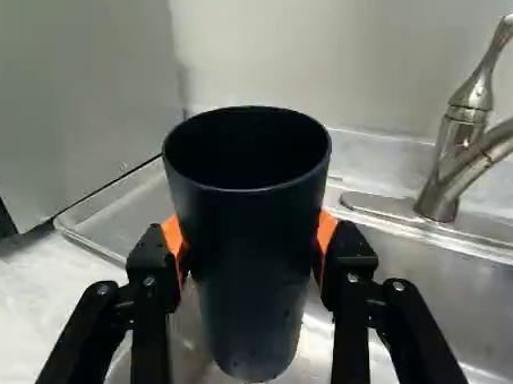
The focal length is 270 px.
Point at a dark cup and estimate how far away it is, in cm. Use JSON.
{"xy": [246, 168], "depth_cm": 17.7}
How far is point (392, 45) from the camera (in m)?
0.424
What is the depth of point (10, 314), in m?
0.282
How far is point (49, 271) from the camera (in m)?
0.330
